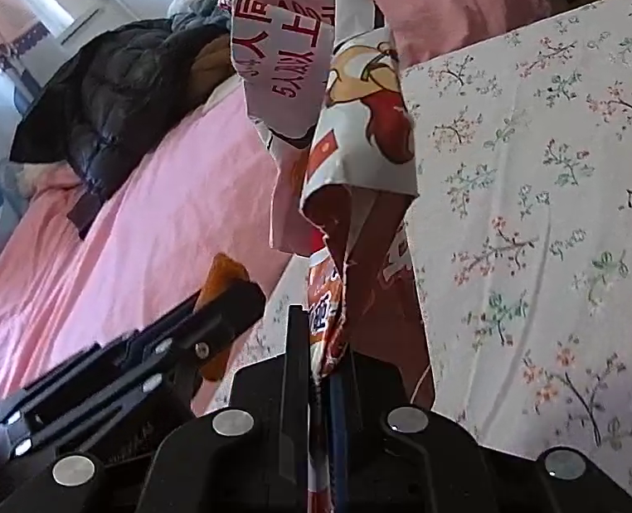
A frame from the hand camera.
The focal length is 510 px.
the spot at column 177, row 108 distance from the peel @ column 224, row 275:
90.3cm
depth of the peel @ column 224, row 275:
21.0cm
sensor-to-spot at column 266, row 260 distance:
48.2cm
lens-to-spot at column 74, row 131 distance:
117.6cm
